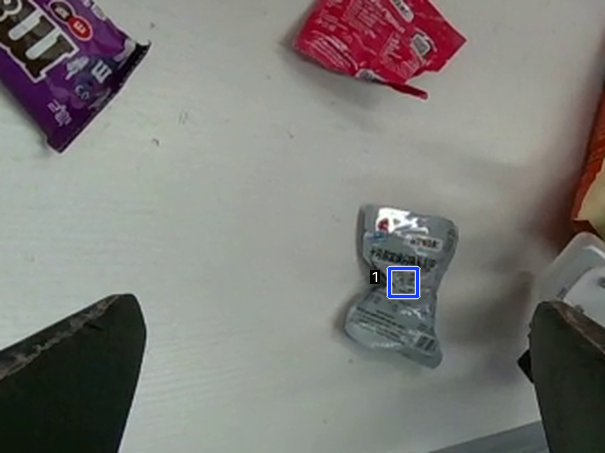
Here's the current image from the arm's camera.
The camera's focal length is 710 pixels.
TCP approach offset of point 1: 16.9 centimeters
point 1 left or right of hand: right
